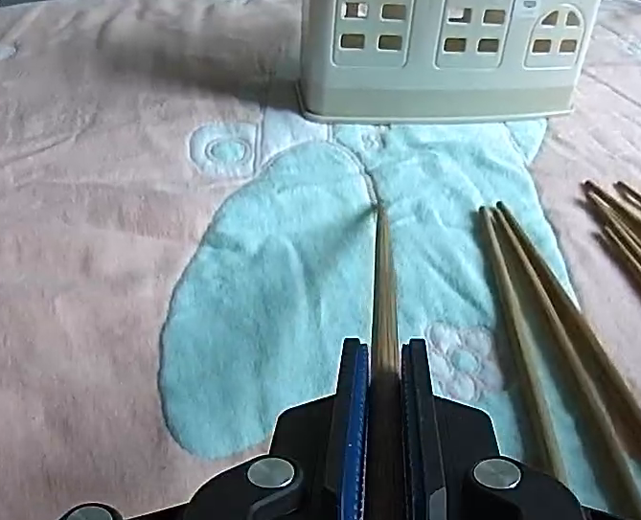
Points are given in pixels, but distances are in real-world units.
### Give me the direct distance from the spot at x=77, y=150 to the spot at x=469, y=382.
25.2 cm

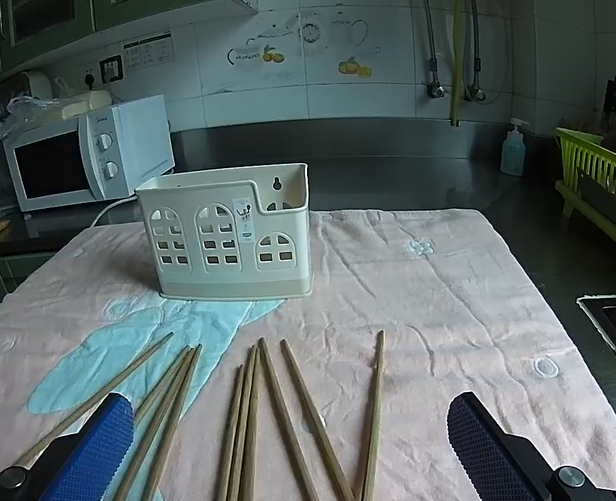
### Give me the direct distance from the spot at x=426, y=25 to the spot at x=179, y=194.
99.5 cm

